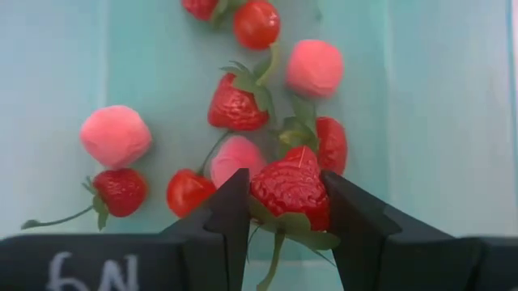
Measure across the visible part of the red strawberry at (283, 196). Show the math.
Physical size ≈ 2.3 cm
Edges: (261, 203), (323, 185)
Size in the image = √((323 - 261)² + (203 - 185)²) = 65 px
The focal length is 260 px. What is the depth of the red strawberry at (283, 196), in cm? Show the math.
Distance = focal length · physical size / size in the image = 260 · 2.3 / 65 = 9.2 cm
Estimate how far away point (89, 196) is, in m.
0.144
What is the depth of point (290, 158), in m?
0.102
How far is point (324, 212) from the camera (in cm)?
8.7
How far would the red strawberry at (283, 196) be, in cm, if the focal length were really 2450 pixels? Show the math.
Distance = focal length · physical size / size in the image = 2450 · 2.3 / 65 = 86.7 cm
